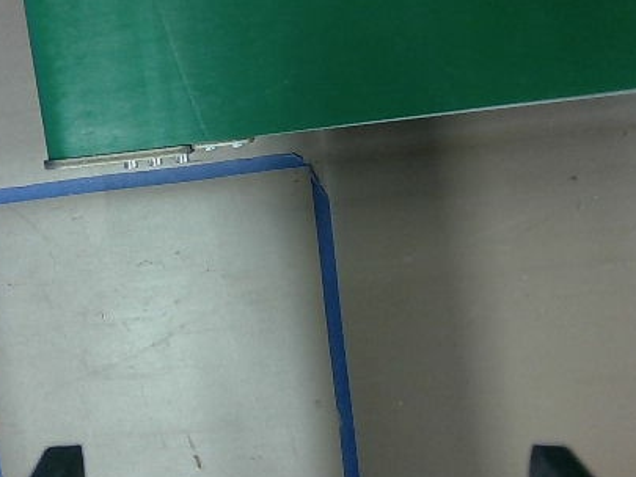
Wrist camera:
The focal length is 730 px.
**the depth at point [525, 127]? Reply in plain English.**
I'd estimate 468 mm.

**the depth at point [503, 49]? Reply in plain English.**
I'd estimate 387 mm.

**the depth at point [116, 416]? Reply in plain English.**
I'd estimate 484 mm.

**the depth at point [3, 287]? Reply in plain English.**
I'd estimate 463 mm.

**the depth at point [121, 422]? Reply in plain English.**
I'd estimate 485 mm.

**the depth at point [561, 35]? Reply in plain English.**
I'd estimate 388 mm.

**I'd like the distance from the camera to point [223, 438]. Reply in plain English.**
The camera is 492 mm from point [223, 438].

